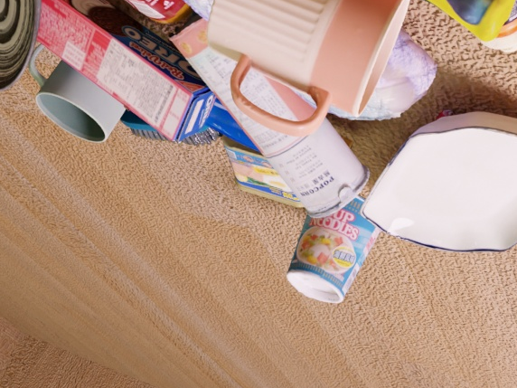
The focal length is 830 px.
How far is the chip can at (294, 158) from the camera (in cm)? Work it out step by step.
Edges: (201, 18), (347, 204)
Physical span across the line of sight ~ 21.3 cm
Span in pixels = sqrt((347 - 201)**2 + (204 - 18)**2) = 236 px
Distance = focal length * physical span / span in pixels = 830 * 21.3 / 236 = 74.9 cm
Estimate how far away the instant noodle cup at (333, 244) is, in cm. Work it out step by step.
Edges: (359, 197), (305, 296)
Physical span across the line of sight ~ 13.2 cm
Span in pixels = sqrt((359 - 305)**2 + (296 - 197)**2) = 113 px
Distance = focal length * physical span / span in pixels = 830 * 13.2 / 113 = 97.0 cm
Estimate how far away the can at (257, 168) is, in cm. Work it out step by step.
Edges: (220, 137), (302, 206)
Physical span across the line of sight ~ 11.7 cm
Span in pixels = sqrt((302 - 220)**2 + (206 - 137)**2) = 107 px
Distance = focal length * physical span / span in pixels = 830 * 11.7 / 107 = 90.8 cm
